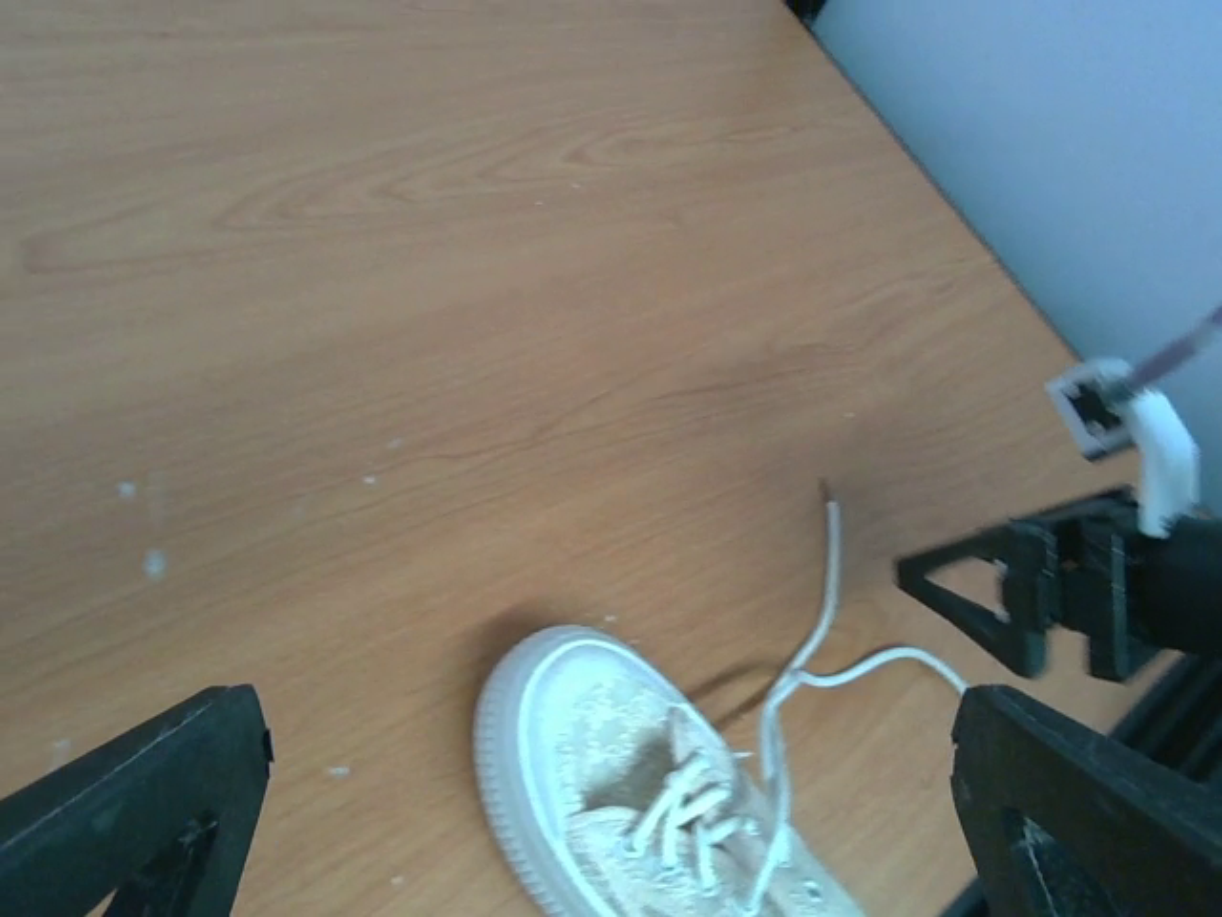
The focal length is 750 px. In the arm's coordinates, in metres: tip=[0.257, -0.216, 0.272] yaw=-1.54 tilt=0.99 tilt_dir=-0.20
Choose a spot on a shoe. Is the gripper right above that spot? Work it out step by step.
Shoe: pixel (625, 812)
Where the gripper would land: (407, 840)
Offset right in the picture ≈ 0.078 m
Offset up in the picture ≈ 0.009 m
Picture right, in the arm's axes = (cos(yaw), sin(yaw)) = (cos(-1.54), sin(-1.54)) = (0.031, -1.000)
Picture up, in the arm's axes = (-sin(yaw), cos(yaw)) = (1.000, 0.031)
Move = offset right × picture right + offset up × picture up = 0.078 × (0.031, -1.000) + 0.009 × (1.000, 0.031) = (0.011, -0.078) m
Target = tip + move = (0.257, -0.216) + (0.011, -0.078) = (0.268, -0.294) m
Length of the move = √(0.011² + (-0.078)²) = 0.079 m
Lined up (within 0.02 m)? 0.079 ≥ 0.02, so no
